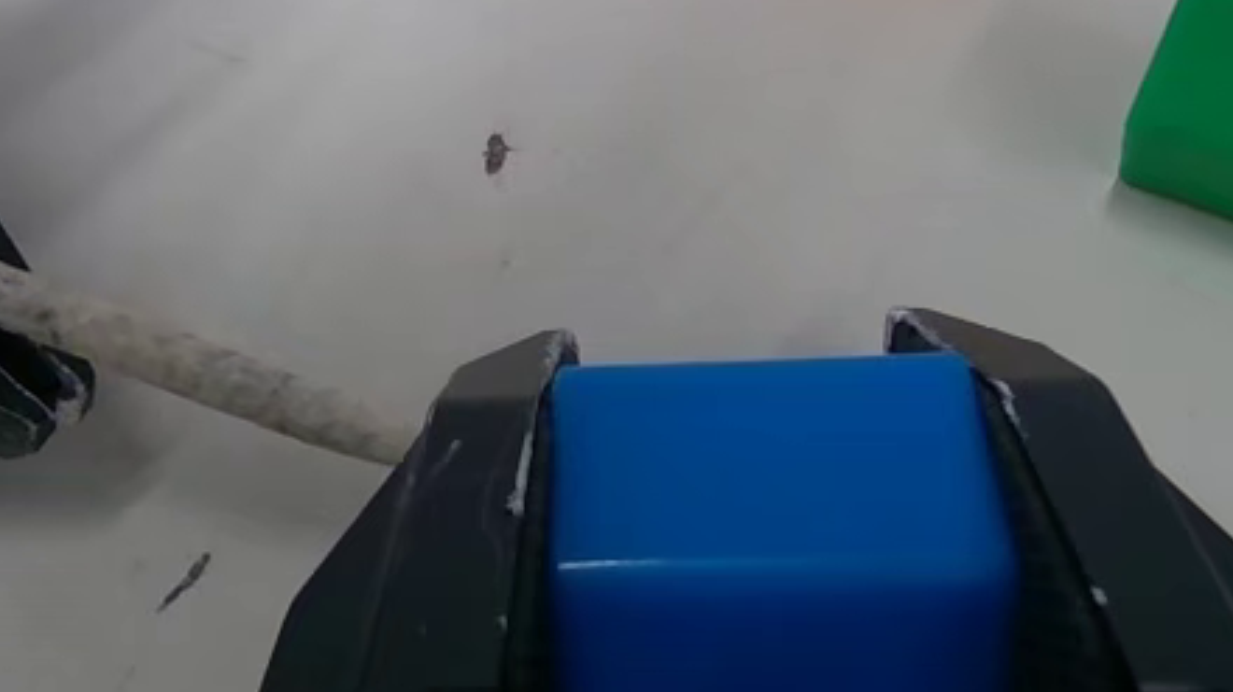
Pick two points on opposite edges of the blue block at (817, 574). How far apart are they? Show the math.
Physical size ≈ 2.8 cm
Edges: (552, 584), (1012, 567)
Size in pixels = √((1012 - 552)² + (584 - 567)²) = 460 px
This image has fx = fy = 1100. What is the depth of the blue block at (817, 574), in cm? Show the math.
Distance = focal length × physical size / size in pixels = 1100 × 2.8 / 460 = 6.7 cm
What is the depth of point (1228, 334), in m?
0.12
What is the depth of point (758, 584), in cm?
6.5
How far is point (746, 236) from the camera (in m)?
0.13
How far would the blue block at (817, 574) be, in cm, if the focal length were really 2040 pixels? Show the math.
Distance = focal length × physical size / size in pixels = 2040 × 2.8 / 460 = 12.4 cm
